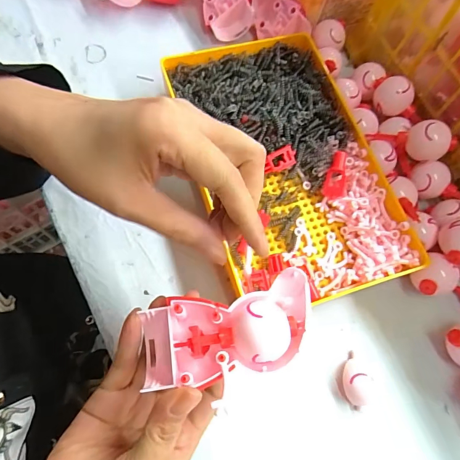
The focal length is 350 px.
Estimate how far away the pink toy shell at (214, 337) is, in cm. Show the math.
Edges: (144, 347), (309, 306)
True size ≈ 10.0 cm
Apparent size = √((309 - 144)² + (347 - 306)²) = 170 px
Depth = focal length × true size / apparent size = 350 × 10.0 / 170 = 20.6 cm
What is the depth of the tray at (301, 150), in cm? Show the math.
Edges: (251, 42), (336, 299)
True size ≈ 23.4 cm
Apparent size = √((336 - 251)² + (299 - 42)²) = 271 px
Depth = focal length × true size / apparent size = 350 × 23.4 / 271 = 30.2 cm
